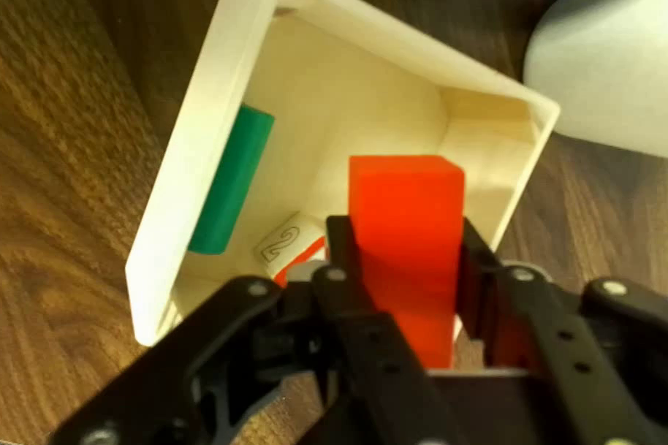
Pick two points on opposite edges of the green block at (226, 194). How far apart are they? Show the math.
True size ~ 6.3 cm
Endpoints: (205, 254), (258, 110)
Size in the image = sqrt((258 - 205)**2 + (254 - 110)**2) = 153 px
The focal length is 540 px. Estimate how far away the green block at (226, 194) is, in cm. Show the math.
Depth = focal length * true size / size in the image = 540 * 6.3 / 153 = 22.2 cm
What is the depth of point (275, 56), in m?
0.229
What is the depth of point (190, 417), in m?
0.085
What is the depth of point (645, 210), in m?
0.359
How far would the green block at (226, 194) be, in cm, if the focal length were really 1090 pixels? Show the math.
Depth = focal length * true size / size in the image = 1090 * 6.3 / 153 = 44.9 cm
